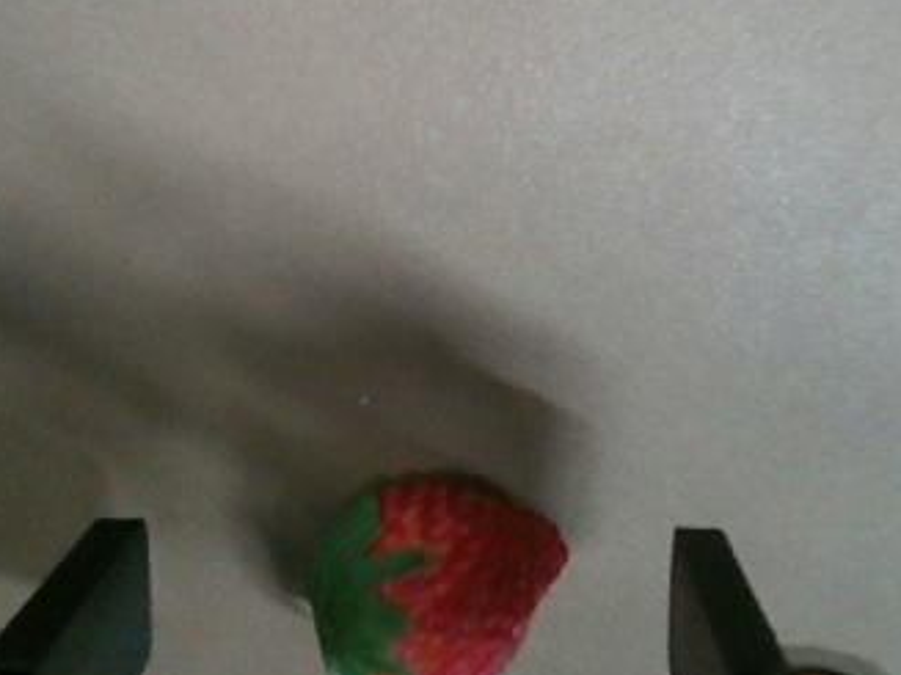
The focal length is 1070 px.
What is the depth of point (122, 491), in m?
0.154
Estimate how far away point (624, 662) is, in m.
0.179
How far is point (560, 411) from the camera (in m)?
0.165
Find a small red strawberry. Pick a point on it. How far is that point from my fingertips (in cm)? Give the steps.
Where the fingertips would meet: pixel (410, 602), depth ≈ 16.4 cm
Small red strawberry: pixel (433, 571), depth ≈ 15.6 cm
Ahead = object depth − fingertip depth = 15.6 − 16.4 = -0.8 cm
Right of the fingertips ≈ 0.4 cm
Down from the fingertips ≈ -0.8 cm
Total distance = √(ahead² + right² + down²) = √((-0.8)² + 0.4² + (-0.8)²) = 1.2 cm
